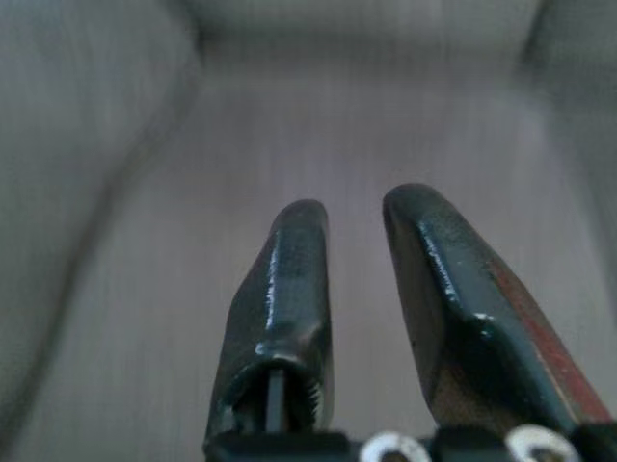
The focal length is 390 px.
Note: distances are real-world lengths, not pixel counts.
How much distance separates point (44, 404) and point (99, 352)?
0.181 feet

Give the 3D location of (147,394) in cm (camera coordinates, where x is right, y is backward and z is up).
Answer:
(-12.2, -29.3, -12.8)

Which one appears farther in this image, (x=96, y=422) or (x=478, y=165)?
(x=478, y=165)

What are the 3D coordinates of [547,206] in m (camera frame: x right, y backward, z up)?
(0.227, -0.373, 0.018)

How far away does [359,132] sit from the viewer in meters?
0.406

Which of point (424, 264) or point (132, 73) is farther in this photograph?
point (132, 73)

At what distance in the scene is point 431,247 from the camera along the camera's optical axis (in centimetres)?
6.6

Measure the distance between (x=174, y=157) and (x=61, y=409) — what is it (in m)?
0.233

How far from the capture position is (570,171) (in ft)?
1.339

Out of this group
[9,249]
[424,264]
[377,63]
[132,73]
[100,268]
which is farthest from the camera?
[377,63]

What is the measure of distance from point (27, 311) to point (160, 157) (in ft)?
0.584

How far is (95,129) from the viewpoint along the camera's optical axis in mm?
343

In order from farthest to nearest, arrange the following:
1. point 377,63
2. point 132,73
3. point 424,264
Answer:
1. point 377,63
2. point 132,73
3. point 424,264

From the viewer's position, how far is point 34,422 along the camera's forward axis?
295mm

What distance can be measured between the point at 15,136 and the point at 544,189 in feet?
1.512

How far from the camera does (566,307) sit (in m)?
0.326

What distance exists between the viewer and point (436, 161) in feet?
1.272

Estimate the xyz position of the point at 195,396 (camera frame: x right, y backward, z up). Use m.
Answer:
(-0.085, -0.291, -0.128)

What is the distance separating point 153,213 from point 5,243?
0.361 ft

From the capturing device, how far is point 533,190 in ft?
1.253

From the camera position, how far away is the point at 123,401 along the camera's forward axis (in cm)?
29.4

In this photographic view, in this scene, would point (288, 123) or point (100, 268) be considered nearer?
point (100, 268)

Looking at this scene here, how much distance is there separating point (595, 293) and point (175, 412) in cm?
36.0
